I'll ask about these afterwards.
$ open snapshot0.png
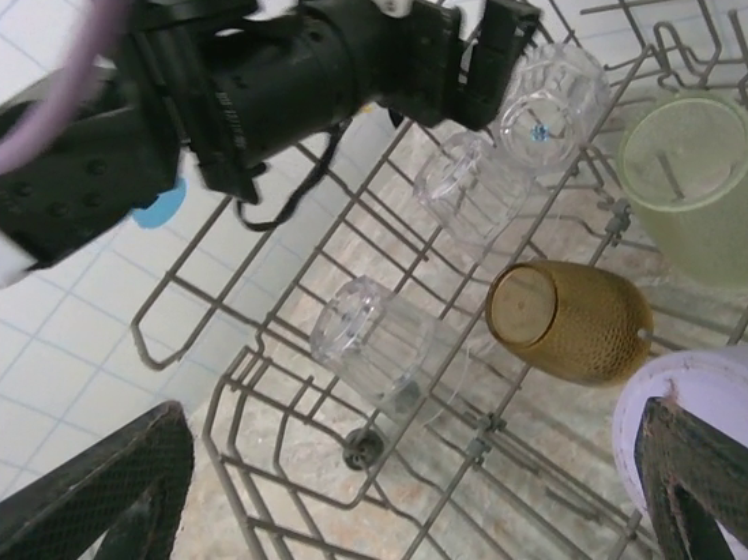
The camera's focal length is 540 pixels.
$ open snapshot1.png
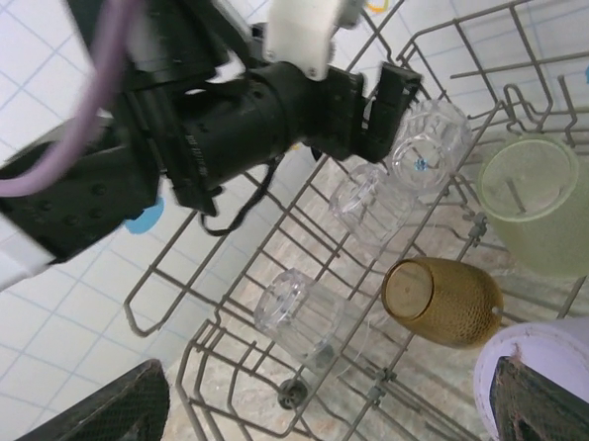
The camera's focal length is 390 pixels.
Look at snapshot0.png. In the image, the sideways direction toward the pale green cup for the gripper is right.
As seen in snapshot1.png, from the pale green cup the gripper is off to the left.
